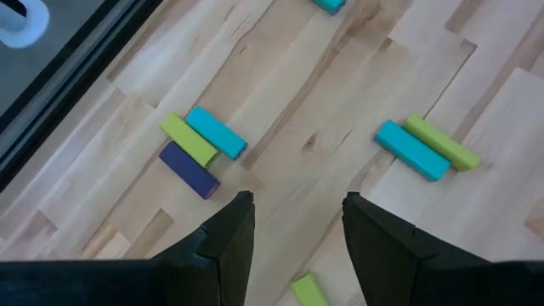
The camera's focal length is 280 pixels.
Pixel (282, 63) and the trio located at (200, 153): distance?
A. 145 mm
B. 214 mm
A
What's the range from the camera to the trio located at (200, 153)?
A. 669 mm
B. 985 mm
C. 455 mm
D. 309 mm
D
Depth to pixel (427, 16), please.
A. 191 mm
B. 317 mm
B
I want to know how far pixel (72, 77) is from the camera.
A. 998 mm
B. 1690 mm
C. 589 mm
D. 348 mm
D
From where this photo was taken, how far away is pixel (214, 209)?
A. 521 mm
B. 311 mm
B
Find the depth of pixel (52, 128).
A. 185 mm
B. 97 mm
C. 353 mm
C
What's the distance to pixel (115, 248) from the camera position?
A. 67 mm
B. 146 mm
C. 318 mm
C
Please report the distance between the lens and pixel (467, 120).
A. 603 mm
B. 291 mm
B
